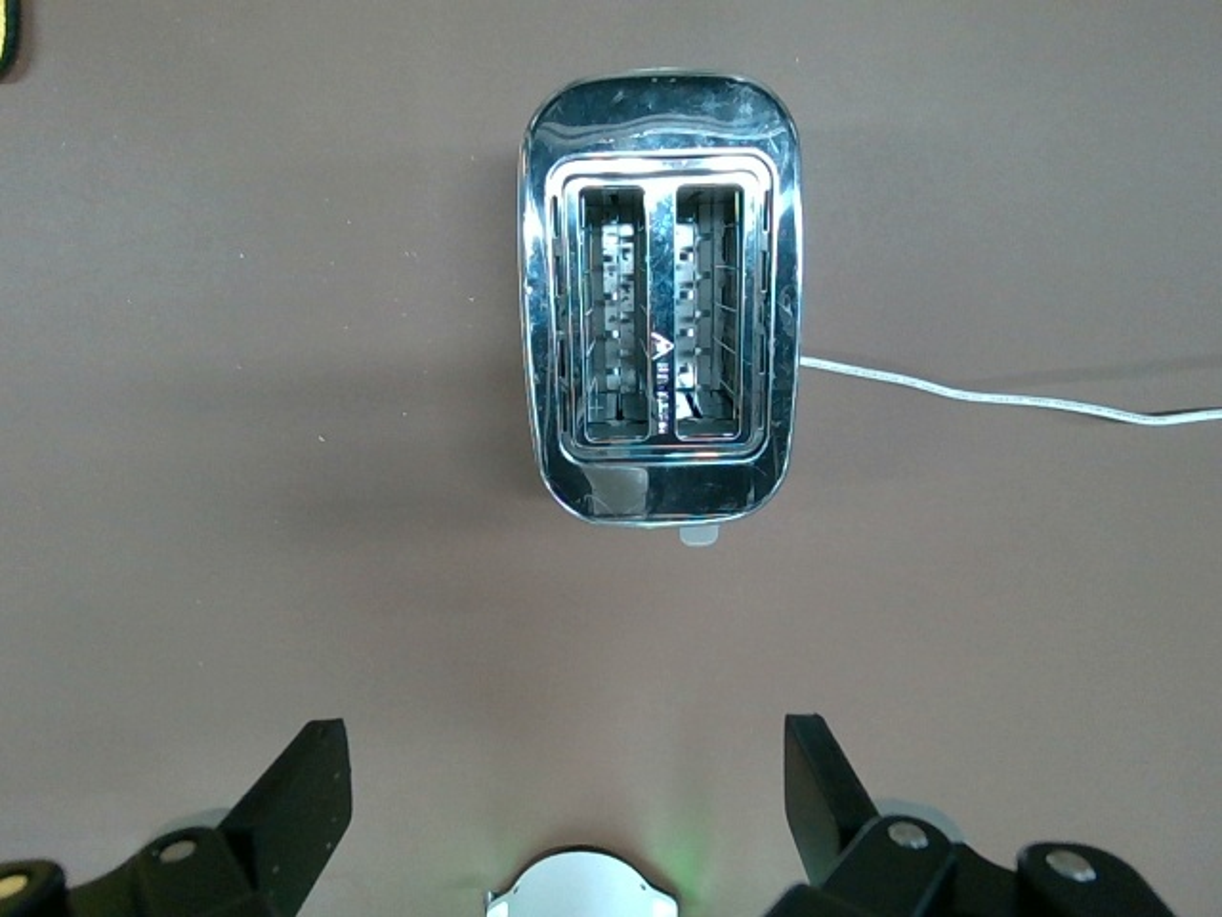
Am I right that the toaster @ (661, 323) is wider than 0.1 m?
Yes.
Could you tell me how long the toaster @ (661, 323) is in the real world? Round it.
0.24 m.
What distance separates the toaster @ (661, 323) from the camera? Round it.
0.41 m.
